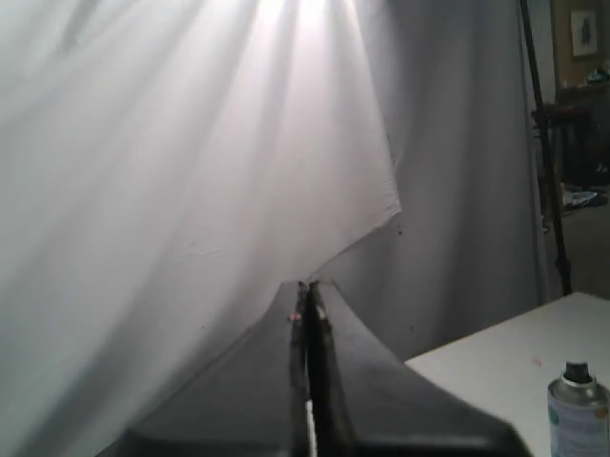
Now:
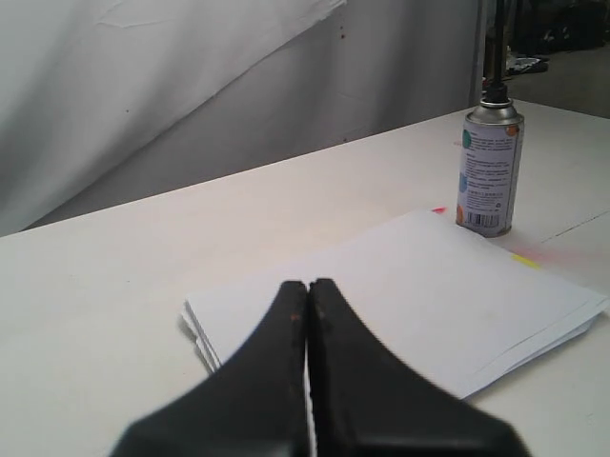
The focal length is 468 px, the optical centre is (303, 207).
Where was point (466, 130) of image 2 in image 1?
[551, 407]
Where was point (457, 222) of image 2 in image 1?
out of view
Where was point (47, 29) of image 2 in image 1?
[139, 268]
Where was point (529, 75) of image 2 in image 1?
[590, 209]
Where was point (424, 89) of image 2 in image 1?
[487, 270]
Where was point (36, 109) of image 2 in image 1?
[124, 339]
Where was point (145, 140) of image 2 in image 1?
[218, 353]
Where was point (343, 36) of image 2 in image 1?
[400, 233]
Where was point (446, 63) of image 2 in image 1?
[506, 242]
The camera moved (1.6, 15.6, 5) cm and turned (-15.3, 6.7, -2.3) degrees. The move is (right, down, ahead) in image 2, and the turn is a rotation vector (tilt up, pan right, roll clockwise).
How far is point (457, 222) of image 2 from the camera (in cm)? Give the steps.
Match in image 1: out of view, so can't triangulate
Estimated depth: about 55.9 cm
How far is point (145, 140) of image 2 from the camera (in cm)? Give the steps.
Match in image 1: (218, 353)
Lens distortion: small
With the camera's turn undone = (218, 353) rotated by (15.3, -6.7, 2.3) degrees = (162, 221)
Disparity in y = 221 - 140 = 81 px
Pixels from centre = 221 - 207 = 14 px
Depth = (focal length * move down - pixels from centre * move ahead) / disparity = (468 * 15.6 - 14 * 5) / 81 = (7300.8 - 70) / 81 = 7230.8 / 81 = 89.3 cm
